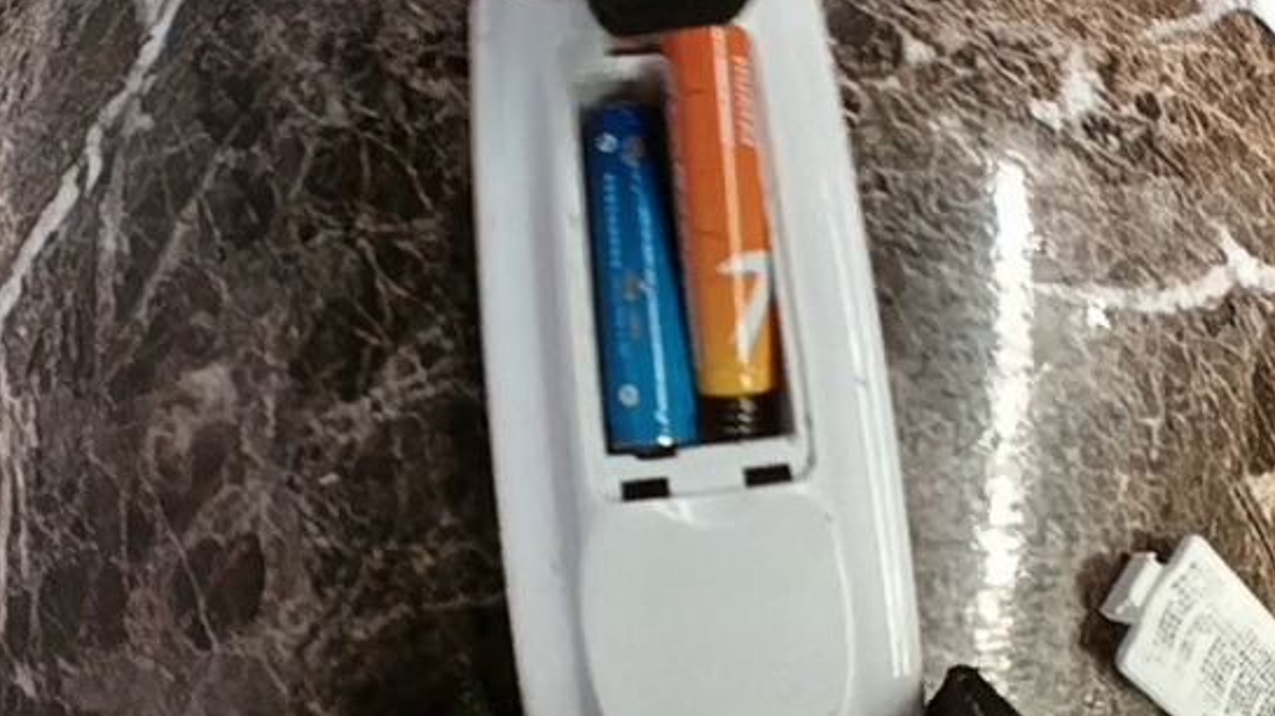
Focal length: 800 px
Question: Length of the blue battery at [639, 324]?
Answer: That's around 4 cm.

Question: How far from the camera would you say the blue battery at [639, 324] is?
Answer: It's 9 cm away.

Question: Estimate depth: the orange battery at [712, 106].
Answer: The orange battery at [712, 106] sits about 9 cm away.

